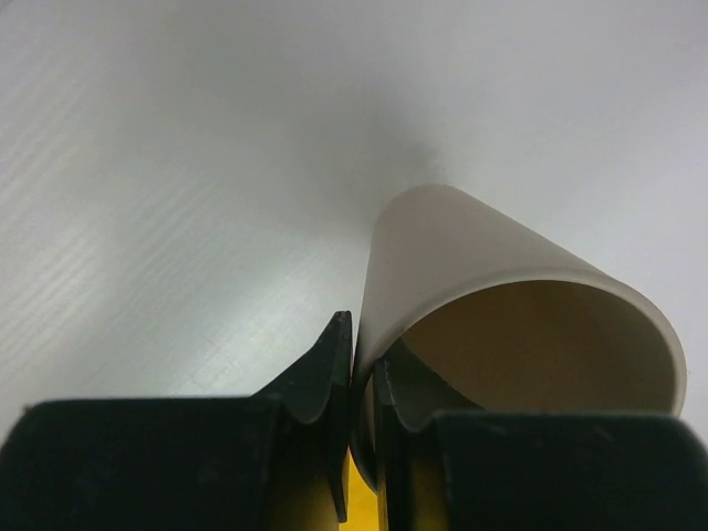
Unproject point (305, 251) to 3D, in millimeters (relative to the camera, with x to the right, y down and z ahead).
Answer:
(-28, -8, 229)

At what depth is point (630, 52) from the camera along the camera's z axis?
0.268 m

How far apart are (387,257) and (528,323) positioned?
64 millimetres

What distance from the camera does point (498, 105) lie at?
0.801 ft

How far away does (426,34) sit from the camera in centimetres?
21.4

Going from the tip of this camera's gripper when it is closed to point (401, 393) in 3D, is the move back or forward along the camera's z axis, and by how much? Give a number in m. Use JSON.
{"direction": "back", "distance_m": 0.070}

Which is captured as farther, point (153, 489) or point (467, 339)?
point (467, 339)

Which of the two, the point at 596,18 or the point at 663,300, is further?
the point at 663,300

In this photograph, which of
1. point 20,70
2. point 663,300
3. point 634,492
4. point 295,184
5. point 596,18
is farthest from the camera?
point 663,300

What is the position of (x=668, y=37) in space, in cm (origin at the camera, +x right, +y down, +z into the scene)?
(19.9, -14.7, 27.5)

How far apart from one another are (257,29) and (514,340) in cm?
17.0

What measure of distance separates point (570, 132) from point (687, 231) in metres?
0.171

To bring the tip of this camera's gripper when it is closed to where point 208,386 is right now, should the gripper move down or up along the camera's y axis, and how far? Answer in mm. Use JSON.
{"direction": "down", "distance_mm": 46}

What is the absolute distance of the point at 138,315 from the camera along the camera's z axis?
207 mm

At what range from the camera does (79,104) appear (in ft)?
0.559

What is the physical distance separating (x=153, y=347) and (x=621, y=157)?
317 mm

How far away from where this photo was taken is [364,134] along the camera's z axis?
0.721ft

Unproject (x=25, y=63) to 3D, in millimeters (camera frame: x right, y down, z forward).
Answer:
(-125, -76, 160)

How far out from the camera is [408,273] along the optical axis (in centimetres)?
12.3

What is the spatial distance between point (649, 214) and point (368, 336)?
0.317 m

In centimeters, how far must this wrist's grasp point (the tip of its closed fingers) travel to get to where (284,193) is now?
9.4

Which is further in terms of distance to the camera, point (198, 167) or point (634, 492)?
point (198, 167)

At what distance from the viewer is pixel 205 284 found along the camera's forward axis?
0.214 meters

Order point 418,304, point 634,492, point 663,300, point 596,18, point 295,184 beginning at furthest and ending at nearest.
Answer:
point 663,300 → point 596,18 → point 295,184 → point 418,304 → point 634,492

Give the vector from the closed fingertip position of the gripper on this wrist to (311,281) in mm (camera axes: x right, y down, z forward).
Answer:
(-27, -11, 87)

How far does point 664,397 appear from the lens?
0.113 m

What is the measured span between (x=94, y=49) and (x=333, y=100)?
100 millimetres
